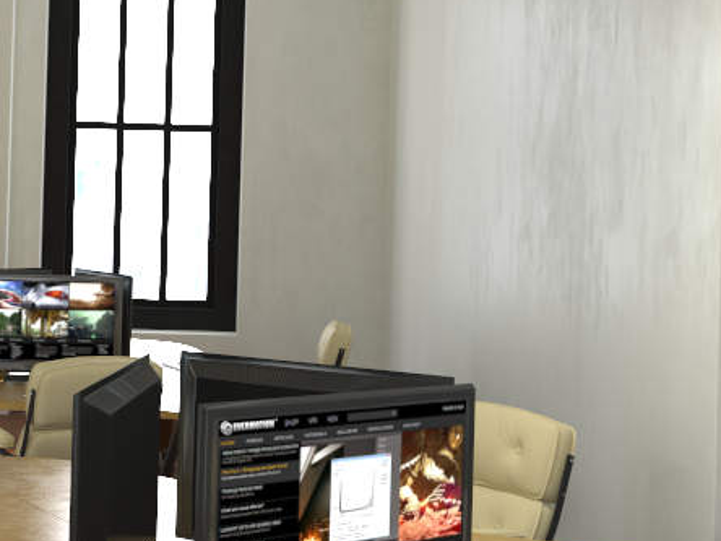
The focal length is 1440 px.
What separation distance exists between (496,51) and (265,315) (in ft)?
13.8

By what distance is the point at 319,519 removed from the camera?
10.3 feet

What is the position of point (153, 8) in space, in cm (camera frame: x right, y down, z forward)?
(-276, -349, 1889)

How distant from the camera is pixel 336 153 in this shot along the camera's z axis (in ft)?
38.0

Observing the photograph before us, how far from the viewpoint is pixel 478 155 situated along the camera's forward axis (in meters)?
8.33

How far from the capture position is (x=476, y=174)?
27.4 feet

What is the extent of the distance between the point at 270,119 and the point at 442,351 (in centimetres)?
307

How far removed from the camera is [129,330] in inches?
301

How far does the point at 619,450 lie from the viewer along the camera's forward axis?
5.78 m

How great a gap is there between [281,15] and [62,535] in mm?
7884

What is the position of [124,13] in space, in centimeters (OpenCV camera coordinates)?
(-194, -210, 1158)

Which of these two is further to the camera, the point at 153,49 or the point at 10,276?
the point at 153,49

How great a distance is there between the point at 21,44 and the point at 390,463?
866cm

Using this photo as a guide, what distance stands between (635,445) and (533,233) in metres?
1.74

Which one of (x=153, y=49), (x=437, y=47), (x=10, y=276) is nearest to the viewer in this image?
(x=10, y=276)

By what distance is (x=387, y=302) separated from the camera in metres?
11.4

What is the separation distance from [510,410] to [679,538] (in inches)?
28.1

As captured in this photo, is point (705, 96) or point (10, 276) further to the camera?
point (10, 276)

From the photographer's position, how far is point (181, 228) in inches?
756

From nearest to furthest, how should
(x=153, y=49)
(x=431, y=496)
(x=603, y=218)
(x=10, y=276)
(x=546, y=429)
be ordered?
(x=431, y=496) → (x=546, y=429) → (x=603, y=218) → (x=10, y=276) → (x=153, y=49)

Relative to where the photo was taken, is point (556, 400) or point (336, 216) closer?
point (556, 400)

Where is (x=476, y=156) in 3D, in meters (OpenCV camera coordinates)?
(0.66, -0.66, 8.37)

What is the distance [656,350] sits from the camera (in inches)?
212
